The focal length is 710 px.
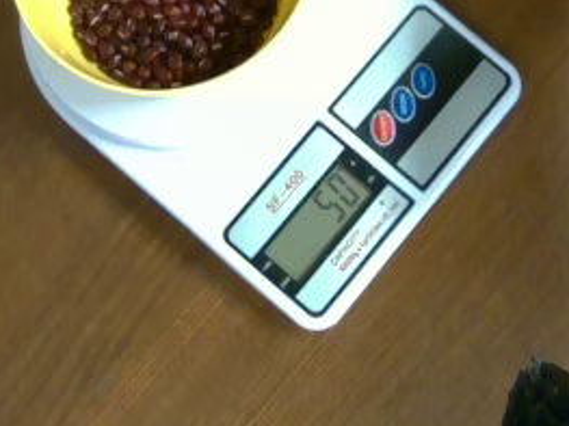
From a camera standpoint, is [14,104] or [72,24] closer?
[72,24]

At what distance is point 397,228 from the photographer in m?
0.319

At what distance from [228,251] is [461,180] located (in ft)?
0.377

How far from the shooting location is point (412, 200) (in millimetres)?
321

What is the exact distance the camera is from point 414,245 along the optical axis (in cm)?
33.3

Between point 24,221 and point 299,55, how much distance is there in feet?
0.496

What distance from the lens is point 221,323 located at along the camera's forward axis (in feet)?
1.063

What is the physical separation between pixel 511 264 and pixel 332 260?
3.29 inches

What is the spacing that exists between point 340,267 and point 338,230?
1.6cm

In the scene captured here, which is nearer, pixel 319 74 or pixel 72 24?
pixel 72 24

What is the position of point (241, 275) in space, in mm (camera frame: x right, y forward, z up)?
(-21, 327, -28)

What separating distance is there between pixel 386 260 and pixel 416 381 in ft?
0.181

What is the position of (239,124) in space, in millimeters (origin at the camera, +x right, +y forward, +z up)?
(-21, 308, 39)

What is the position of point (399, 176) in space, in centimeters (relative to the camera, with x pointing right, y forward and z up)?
(5.0, 32.1, 1.7)

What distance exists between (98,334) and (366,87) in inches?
6.53

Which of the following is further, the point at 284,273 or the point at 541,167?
the point at 541,167

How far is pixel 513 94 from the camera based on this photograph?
13.00 inches

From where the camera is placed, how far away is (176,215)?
0.310 meters

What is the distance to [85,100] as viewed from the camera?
0.298 metres

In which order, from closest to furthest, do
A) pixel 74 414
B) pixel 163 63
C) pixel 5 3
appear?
pixel 163 63
pixel 74 414
pixel 5 3

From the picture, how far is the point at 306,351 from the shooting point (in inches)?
12.77

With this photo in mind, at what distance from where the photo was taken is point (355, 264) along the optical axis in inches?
12.41

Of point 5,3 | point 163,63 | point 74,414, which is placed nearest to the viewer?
point 163,63
